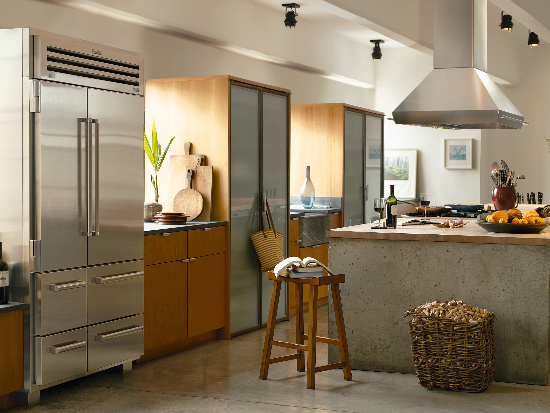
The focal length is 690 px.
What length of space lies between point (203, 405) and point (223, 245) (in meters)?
1.80

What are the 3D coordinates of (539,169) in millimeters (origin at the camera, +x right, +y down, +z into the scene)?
(4008, -554, 10305)

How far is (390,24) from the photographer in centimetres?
605

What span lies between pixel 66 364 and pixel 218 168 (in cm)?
205

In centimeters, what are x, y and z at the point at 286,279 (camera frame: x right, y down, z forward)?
(7, 43, 405)

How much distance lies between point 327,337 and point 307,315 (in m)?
1.19

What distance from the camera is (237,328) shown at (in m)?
5.57

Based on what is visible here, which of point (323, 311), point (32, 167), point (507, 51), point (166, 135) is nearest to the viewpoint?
point (32, 167)

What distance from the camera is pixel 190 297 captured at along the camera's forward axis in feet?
16.5

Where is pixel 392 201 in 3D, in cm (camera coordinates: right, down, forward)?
(80, -3, 468)

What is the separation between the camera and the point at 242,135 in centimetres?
555

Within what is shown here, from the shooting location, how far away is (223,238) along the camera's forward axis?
212 inches

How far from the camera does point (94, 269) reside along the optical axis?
4.06 metres

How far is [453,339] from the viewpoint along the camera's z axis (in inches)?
152

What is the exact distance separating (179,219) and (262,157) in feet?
3.50

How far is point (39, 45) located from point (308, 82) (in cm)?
510

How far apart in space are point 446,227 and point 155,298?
2057mm

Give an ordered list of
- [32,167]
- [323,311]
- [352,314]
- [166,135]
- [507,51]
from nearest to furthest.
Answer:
[32,167] → [352,314] → [166,135] → [323,311] → [507,51]

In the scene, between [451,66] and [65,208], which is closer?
[65,208]

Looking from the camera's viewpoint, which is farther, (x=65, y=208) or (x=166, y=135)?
(x=166, y=135)

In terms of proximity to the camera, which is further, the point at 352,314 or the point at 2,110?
the point at 352,314

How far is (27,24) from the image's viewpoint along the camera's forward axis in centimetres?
463

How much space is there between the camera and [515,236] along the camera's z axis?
415 cm
